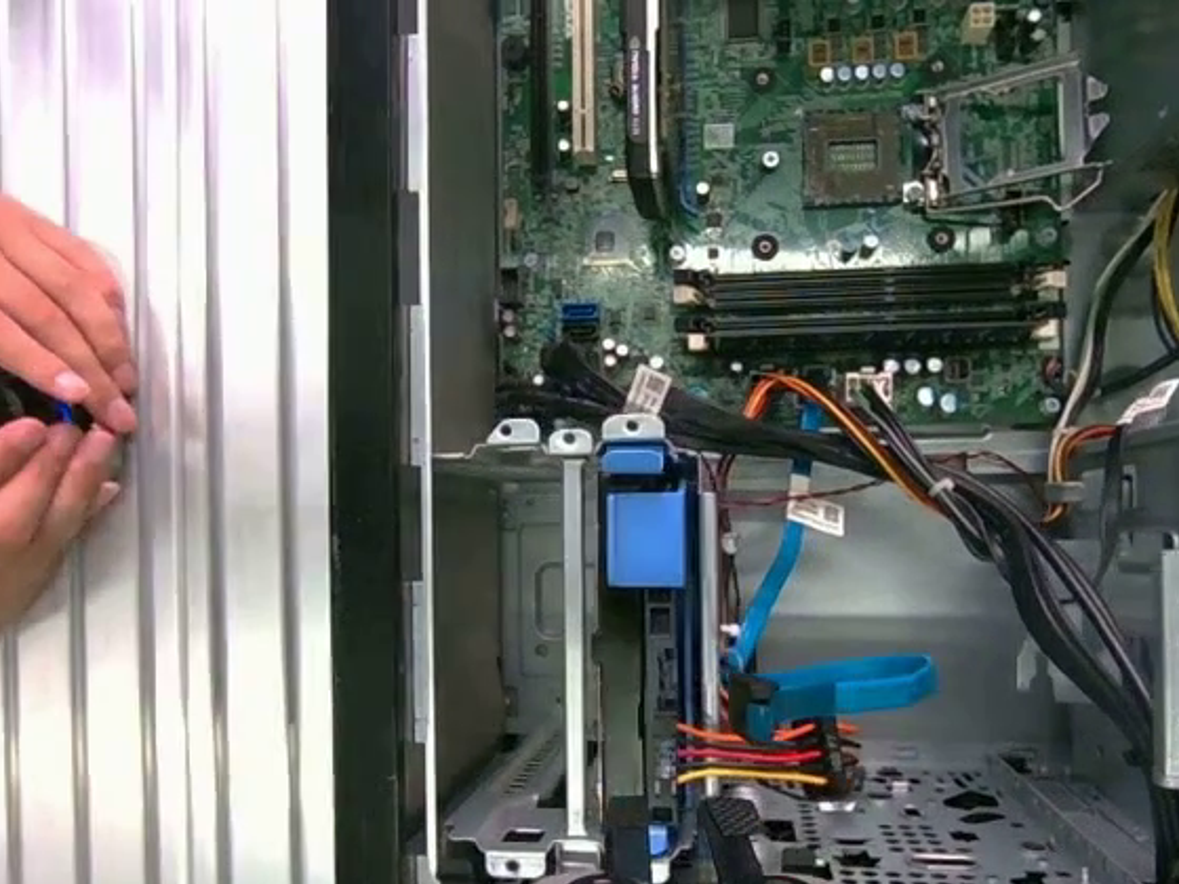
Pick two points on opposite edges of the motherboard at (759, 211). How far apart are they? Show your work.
Real span ≈ 24.5 cm
Endpoints: (501, 208), (1063, 215)
Span in the image = sqrt((1063 - 501)^2 + (215 - 208)^2) = 562 px
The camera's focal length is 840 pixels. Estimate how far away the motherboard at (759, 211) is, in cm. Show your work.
Depth = focal length * real span / span in the image = 840 * 24.5 / 562 = 36.6 cm
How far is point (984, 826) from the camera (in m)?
0.30
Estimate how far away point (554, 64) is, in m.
0.38
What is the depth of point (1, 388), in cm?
38.5
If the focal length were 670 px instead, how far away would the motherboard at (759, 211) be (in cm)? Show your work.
Depth = focal length * real span / span in the image = 670 * 24.5 / 562 = 29.2 cm
